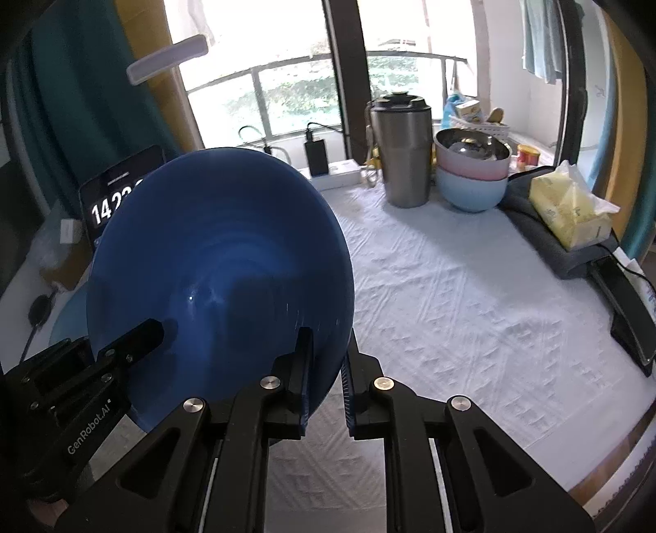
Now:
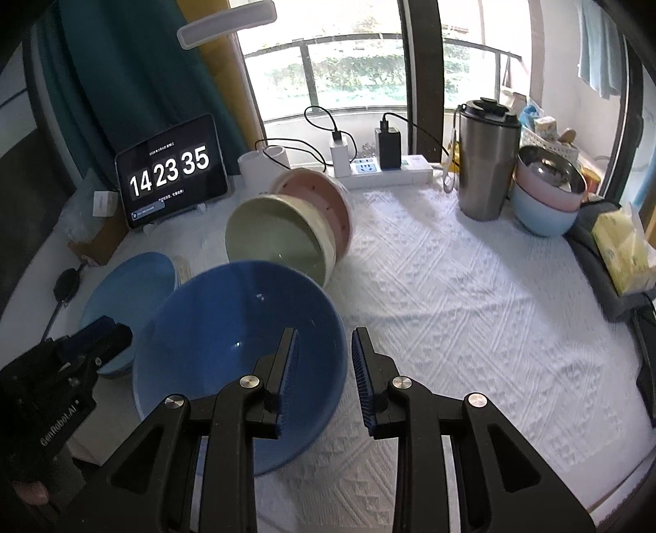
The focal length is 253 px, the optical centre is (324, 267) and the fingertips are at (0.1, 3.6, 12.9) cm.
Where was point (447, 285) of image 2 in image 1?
[367, 267]
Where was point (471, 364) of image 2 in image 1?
[396, 335]
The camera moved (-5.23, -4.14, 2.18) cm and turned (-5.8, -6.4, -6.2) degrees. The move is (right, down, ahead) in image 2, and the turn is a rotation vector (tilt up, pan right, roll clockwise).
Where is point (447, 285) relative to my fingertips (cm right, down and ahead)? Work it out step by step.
In image 1: (367, 267)
Lens distortion: too large to triangulate
Depth by eye ≈ 25.5 cm
Right of the camera ≈ 13.5 cm
Down from the camera ≈ 2.0 cm
Offset = (right, down, depth) - fingertips = (13.5, 2.0, 25.5) - (0.1, 3.6, 12.9) = (13.4, -1.6, 12.6) cm
Between the fingers? no
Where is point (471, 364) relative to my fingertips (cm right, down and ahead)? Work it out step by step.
In image 1: (396, 335)
Lens distortion: too large to triangulate
Depth by eye ≈ 19.0 cm
Right of the camera ≈ 13.5 cm
Down from the camera ≈ 8.9 cm
Offset = (right, down, depth) - fingertips = (13.5, 8.9, 19.0) - (0.1, 3.6, 12.9) = (13.4, 5.3, 6.1) cm
Between the fingers? no
